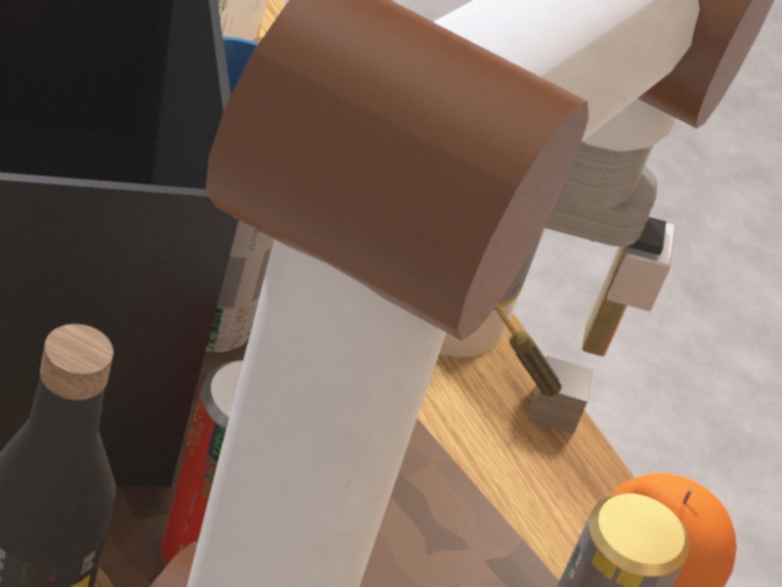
Q: Is the bottle seen at (59, 470) located more distant from the camera compared to the spot at (5, 78)?
A: No.
Q: Is the screwdriver seen at (532, 359) located more distant from the camera compared to the spot at (655, 106)?
A: Yes.
Q: Is the cube seen at (567, 401) located more distant from the camera compared to the spot at (213, 444)?
A: Yes.
Q: Is the spot at (186, 545) located more distant from the camera compared to the spot at (598, 412)?
A: No.
